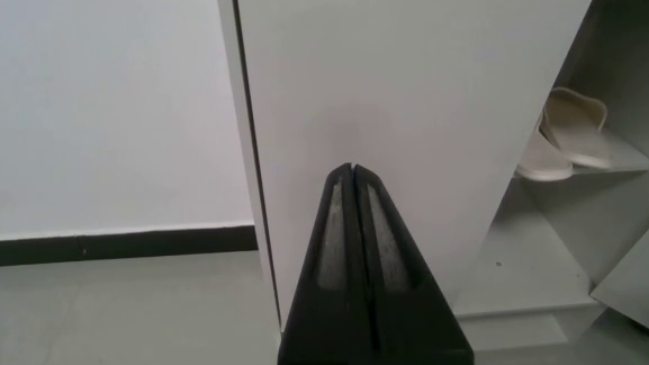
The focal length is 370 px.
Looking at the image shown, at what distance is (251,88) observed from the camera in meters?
0.296

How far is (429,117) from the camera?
13.31 inches

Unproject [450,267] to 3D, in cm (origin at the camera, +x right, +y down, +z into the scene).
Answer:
(17.1, 11.6, 49.7)

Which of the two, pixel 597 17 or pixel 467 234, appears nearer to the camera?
pixel 467 234

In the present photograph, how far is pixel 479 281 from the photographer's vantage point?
0.656 metres

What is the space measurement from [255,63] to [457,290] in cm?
43.6

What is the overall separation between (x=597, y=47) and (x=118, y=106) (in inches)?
32.43

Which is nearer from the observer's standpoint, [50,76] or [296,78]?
[296,78]

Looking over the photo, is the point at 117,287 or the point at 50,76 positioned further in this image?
the point at 117,287

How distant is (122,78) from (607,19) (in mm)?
800

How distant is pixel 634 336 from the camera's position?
2.469 ft

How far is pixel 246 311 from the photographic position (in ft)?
2.518

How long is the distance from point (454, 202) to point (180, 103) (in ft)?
1.586

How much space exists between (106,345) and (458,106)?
0.780 meters

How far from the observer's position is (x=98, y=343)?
71.9cm

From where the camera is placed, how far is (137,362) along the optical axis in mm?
693

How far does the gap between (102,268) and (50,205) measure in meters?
0.181

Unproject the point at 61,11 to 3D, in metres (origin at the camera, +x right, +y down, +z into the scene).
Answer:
(-0.385, -0.249, 0.538)

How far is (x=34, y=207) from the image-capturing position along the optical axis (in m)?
0.757

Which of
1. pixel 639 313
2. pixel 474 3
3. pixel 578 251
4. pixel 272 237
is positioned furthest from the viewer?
pixel 578 251

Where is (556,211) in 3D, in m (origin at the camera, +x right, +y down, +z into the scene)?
(0.473, 0.059, 0.747)

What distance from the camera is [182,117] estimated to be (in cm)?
65.7

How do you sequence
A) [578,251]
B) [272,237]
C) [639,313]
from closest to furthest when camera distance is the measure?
[272,237], [639,313], [578,251]
